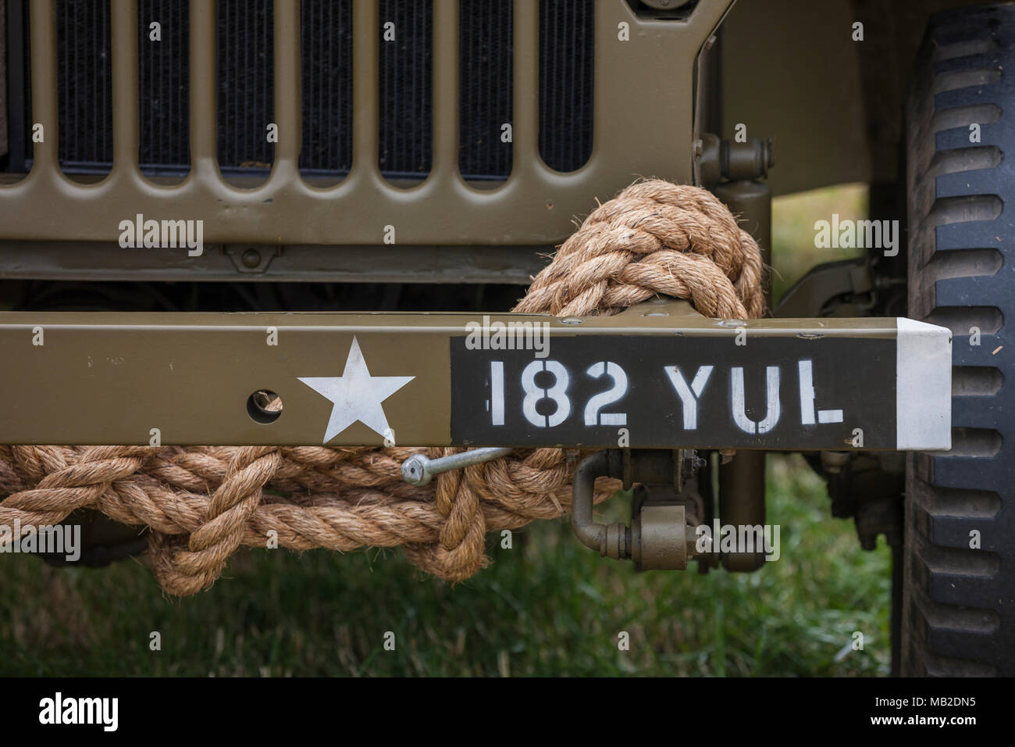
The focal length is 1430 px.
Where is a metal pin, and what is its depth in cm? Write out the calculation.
Location: (446, 463)
Opposite edges: (402, 473), (513, 448)
Span in pixels = √((513 − 402)² + (473 − 448)²) = 114 px
Actual span ≈ 9.5 cm
Distance = focal length × actual span ÷ span in pixels = 1430 × 9.5 ÷ 114 = 119.2 cm
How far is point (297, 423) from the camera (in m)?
1.15
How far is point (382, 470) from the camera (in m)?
1.24
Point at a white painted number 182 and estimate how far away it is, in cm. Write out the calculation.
Location: (558, 394)
Opposite edges: (490, 391), (625, 394)
Span in pixels = √((625 − 490)² + (394 − 391)²) = 135 px
Actual span ≈ 10.6 cm
Distance = focal length × actual span ÷ span in pixels = 1430 × 10.6 ÷ 135 = 112.3 cm
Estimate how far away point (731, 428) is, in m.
1.12
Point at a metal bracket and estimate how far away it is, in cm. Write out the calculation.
Location: (649, 523)
Opposite edges: (592, 455), (677, 570)
Span in pixels = √((677 − 592)² + (570 − 455)²) = 143 px
Actual span ≈ 12.0 cm
Distance = focal length × actual span ÷ span in pixels = 1430 × 12.0 ÷ 143 = 120.0 cm
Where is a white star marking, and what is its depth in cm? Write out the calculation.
Location: (356, 394)
Opposite edges: (297, 377), (415, 377)
Span in pixels = 415 − 297 = 118 px
Actual span ≈ 9.5 cm
Distance = focal length × actual span ÷ span in pixels = 1430 × 9.5 ÷ 118 = 115.1 cm
